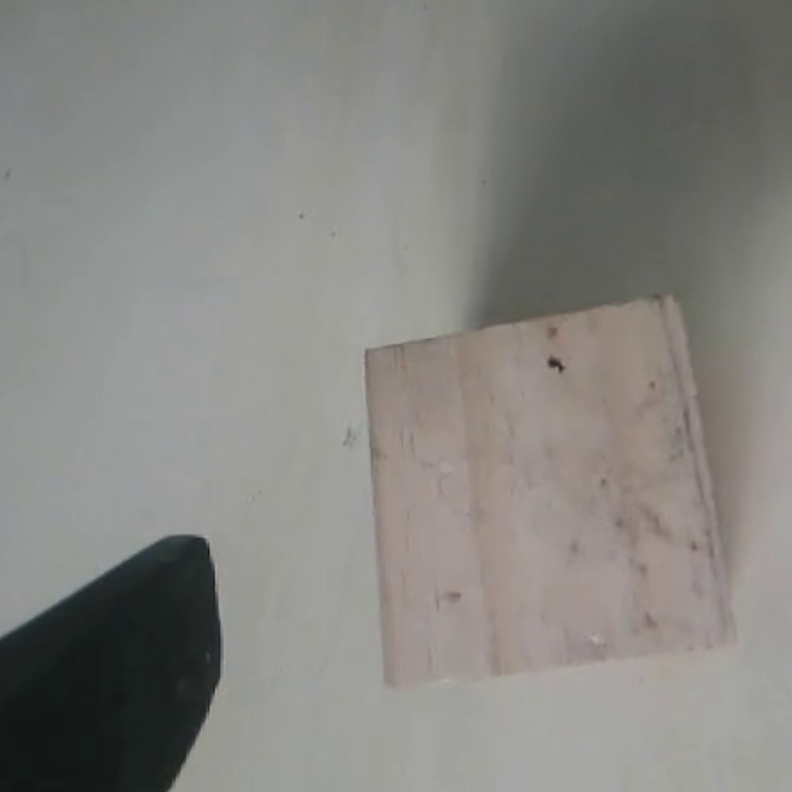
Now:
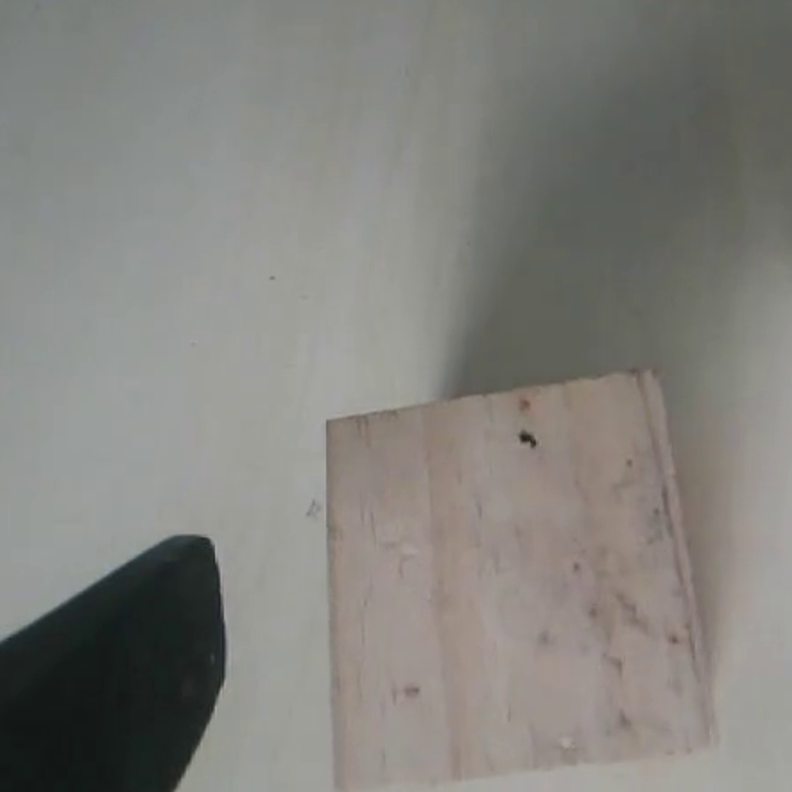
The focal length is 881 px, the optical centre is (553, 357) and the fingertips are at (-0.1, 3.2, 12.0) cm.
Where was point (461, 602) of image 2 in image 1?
[496, 516]
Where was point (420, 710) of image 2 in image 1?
[461, 614]
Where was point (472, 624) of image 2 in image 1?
[507, 535]
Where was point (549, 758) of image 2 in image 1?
[581, 655]
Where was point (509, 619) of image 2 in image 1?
[542, 530]
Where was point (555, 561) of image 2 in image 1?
[583, 476]
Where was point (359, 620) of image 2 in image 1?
[403, 533]
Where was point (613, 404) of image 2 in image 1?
[636, 329]
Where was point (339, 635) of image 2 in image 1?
[385, 545]
